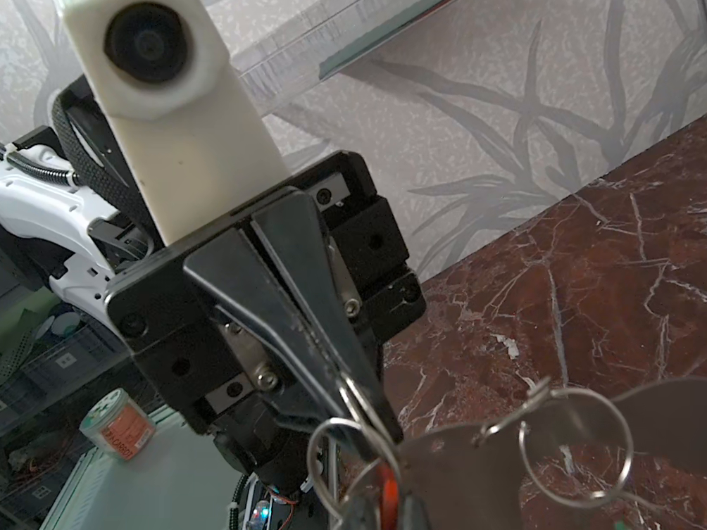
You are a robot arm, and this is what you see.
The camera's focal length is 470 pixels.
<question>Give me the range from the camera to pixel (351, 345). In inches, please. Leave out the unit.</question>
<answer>4.5</answer>
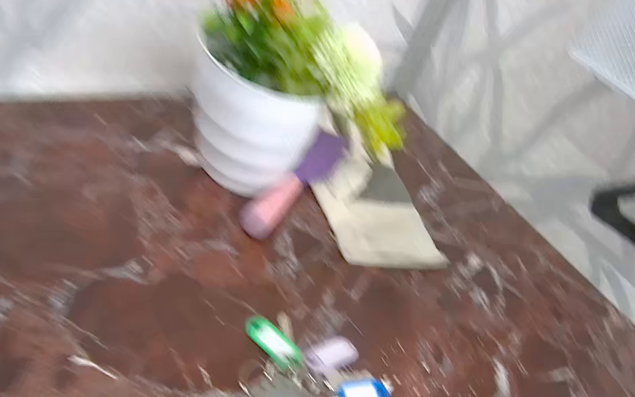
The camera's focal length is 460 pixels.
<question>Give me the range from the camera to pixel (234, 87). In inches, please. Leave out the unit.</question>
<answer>15.8</answer>
